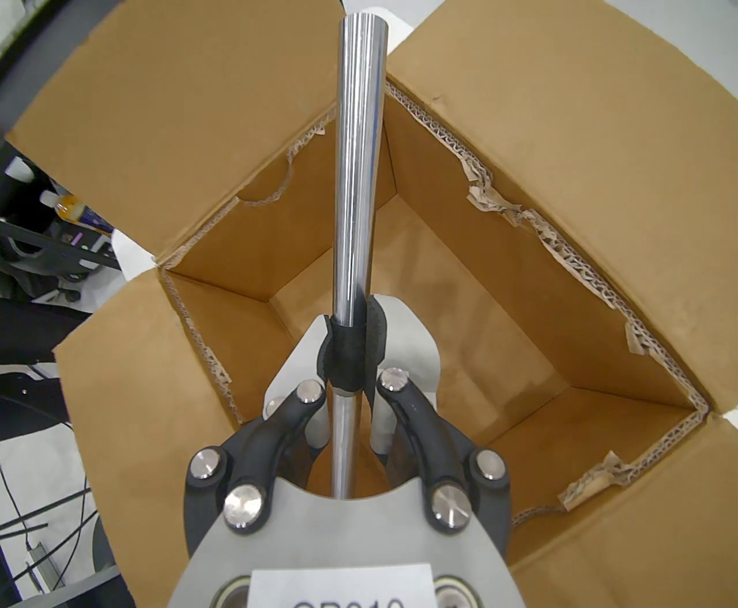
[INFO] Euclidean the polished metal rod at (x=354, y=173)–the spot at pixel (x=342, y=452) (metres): 0.13
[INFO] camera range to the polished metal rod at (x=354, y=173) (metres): 0.10
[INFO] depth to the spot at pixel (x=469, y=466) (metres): 0.07
